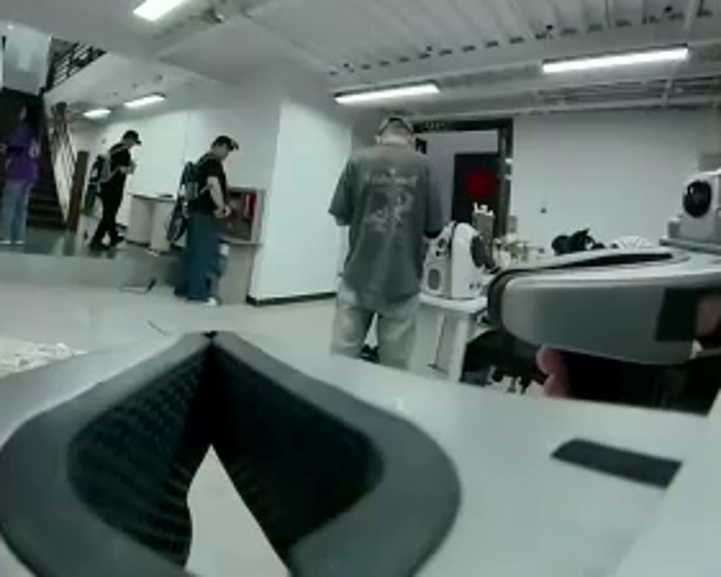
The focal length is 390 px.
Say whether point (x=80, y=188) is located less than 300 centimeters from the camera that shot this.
no
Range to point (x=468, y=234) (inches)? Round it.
90
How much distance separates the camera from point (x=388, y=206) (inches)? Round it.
70
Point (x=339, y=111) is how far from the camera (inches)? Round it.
191
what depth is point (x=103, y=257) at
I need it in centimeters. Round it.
355
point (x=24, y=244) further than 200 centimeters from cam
yes
